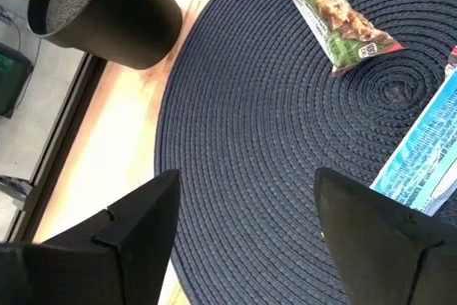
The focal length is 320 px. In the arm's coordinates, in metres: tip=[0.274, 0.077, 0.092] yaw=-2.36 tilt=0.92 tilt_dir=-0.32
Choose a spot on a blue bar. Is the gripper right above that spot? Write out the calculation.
Blue bar: pixel (449, 135)
Where the gripper would land: (325, 225)
Offset right in the image ~ 0.069 m
Offset up in the image ~ 0.033 m
Image right, in the arm's axes = (cos(yaw), sin(yaw)) = (cos(-2.36), sin(-2.36)) = (-0.710, -0.704)
Image up, in the arm's axes = (-sin(yaw), cos(yaw)) = (0.704, -0.710)
Move = offset right * image right + offset up * image up = 0.069 * (-0.710, -0.704) + 0.033 * (0.704, -0.710) = (-0.026, -0.072) m
Target = tip + move = (0.274, 0.077) + (-0.026, -0.072) = (0.248, 0.005) m
Distance to move = sqrt((-0.026)**2 + (-0.072)**2) = 0.077 m
Lined up (within 0.02 m)? 0.077 >= 0.02, so no
